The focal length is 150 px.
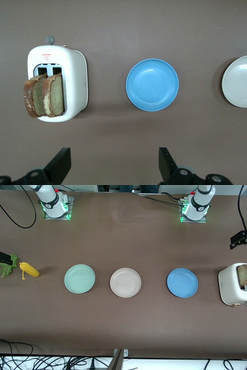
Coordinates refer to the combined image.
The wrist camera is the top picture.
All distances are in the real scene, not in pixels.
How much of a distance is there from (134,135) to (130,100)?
0.154 m

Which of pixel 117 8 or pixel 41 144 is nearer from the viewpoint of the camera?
pixel 117 8

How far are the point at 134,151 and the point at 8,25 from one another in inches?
27.03

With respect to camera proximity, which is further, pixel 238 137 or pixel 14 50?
pixel 238 137

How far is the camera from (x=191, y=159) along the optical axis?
0.635 m

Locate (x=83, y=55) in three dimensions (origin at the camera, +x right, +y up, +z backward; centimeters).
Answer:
(-15.4, 14.7, -56.4)

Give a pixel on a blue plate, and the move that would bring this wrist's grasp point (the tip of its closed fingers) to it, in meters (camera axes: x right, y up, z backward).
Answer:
(152, 84), offset (0.118, 0.098, -0.413)

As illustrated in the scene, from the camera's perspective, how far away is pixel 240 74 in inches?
21.98

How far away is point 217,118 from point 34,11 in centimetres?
81.4

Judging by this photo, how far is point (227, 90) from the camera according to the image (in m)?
0.571

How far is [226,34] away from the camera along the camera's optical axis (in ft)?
1.818

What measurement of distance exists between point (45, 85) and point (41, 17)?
13.42 inches

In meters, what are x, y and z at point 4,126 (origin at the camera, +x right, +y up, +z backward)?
(-0.494, -0.135, -0.609)

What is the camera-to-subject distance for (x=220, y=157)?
0.633m

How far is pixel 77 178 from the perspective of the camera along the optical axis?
0.649m

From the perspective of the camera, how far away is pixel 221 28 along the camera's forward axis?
551mm

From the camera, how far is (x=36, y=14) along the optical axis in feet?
1.770
